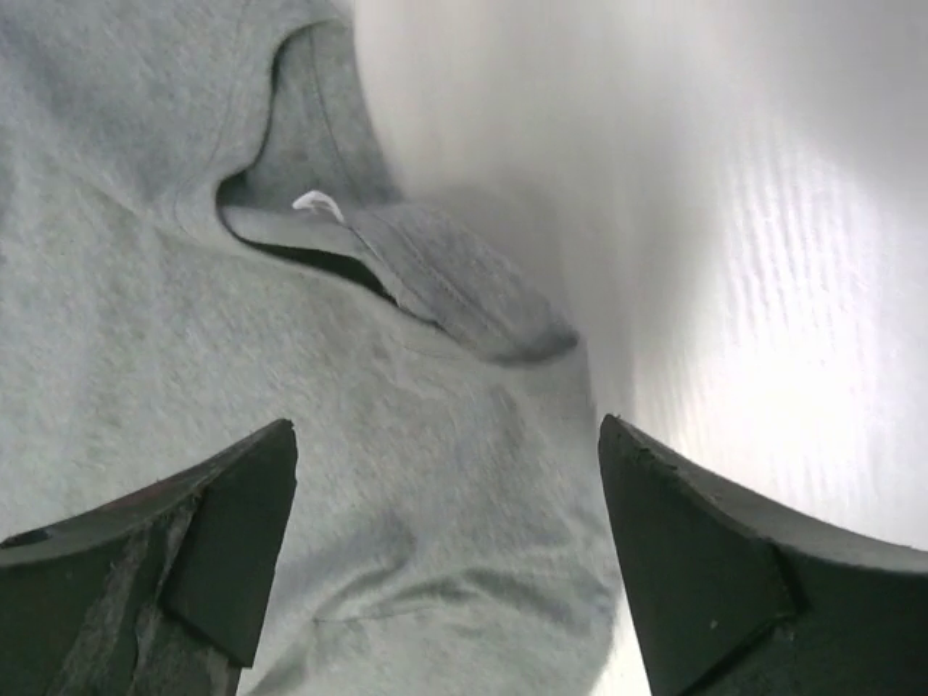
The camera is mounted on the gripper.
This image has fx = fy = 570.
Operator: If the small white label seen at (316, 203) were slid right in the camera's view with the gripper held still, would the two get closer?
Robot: yes
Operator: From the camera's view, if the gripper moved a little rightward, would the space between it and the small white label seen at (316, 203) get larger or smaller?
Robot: larger
